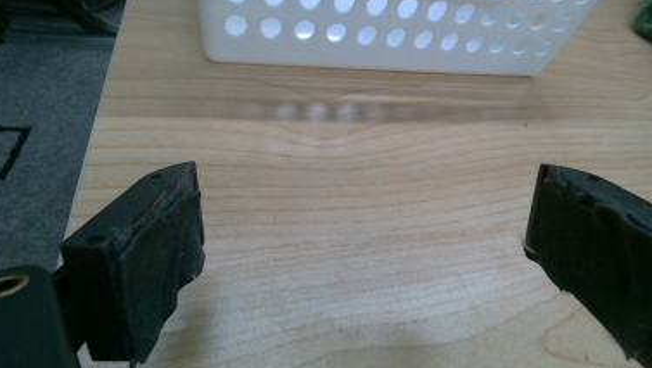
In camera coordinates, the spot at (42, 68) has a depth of 963 millimetres.
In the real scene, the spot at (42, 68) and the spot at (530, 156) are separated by 1182 millimetres, point to point.
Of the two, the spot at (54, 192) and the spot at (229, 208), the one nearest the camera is the spot at (229, 208).
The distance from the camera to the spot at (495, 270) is 136 millimetres.
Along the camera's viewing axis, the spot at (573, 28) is 198 millimetres out.
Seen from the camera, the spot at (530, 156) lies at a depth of 179 millimetres.
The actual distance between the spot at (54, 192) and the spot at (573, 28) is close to 905 millimetres.
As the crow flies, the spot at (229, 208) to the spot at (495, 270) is 97 millimetres.
